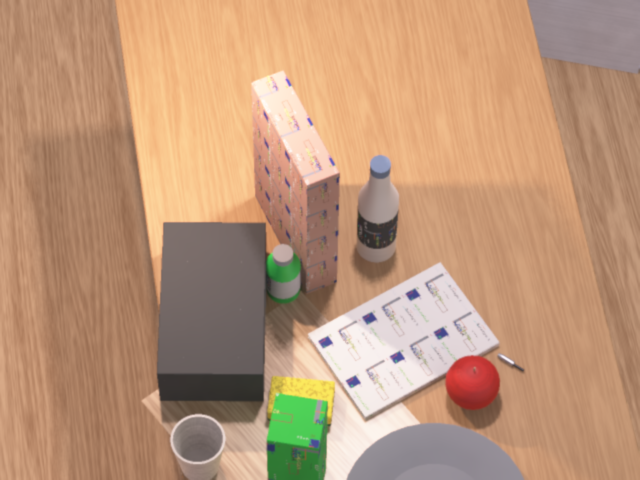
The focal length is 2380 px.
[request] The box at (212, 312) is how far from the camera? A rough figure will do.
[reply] 3.4 metres from the camera.
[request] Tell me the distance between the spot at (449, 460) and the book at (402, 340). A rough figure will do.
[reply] I'd say 0.2 metres.
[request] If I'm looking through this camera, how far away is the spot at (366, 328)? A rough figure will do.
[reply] Somewhere near 3.5 metres.
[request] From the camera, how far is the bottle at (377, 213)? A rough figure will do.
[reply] 3.5 metres from the camera.
